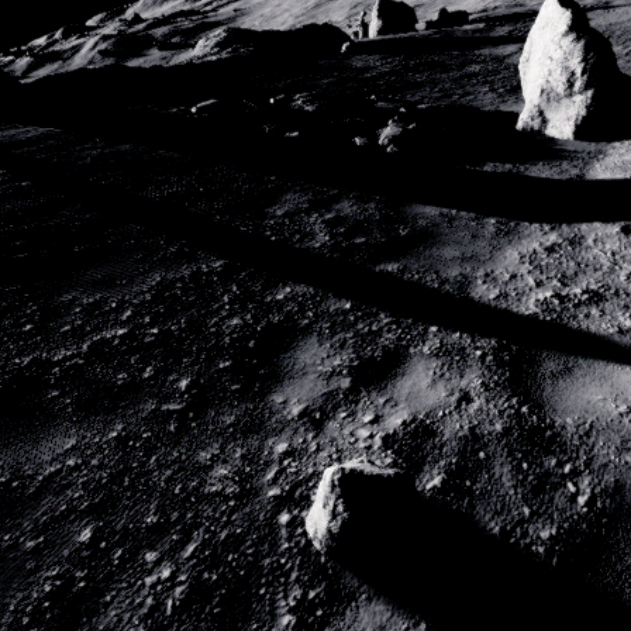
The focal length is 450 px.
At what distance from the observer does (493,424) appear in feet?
10.4

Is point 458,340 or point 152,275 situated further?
point 152,275

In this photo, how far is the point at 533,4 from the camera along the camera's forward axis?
128ft

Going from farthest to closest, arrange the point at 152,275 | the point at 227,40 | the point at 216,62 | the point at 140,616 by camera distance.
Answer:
the point at 227,40, the point at 216,62, the point at 152,275, the point at 140,616

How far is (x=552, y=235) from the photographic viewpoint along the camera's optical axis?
5.86 meters

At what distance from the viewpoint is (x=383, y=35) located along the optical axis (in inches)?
1369

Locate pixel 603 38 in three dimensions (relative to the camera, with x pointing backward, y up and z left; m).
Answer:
(-9.10, 5.52, -5.73)

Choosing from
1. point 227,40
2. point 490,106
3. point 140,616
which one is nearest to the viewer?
point 140,616

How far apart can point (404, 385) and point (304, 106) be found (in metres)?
10.7

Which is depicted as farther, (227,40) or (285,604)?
(227,40)

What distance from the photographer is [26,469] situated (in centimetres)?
298

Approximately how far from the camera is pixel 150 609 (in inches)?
90.4

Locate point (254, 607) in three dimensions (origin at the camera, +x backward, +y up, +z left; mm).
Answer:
(-2301, -1498, 317)

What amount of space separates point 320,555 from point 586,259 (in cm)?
453

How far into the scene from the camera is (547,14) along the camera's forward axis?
1001 cm

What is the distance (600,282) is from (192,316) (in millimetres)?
4226

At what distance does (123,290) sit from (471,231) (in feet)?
14.7

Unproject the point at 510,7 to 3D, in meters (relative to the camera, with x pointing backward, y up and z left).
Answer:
(-43.28, 29.28, -18.50)

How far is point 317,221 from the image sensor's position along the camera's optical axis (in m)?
6.57

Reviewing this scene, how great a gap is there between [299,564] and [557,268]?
14.0 feet

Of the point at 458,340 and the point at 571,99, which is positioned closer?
the point at 458,340

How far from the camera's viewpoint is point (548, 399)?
3.34 meters

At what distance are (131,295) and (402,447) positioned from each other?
334cm
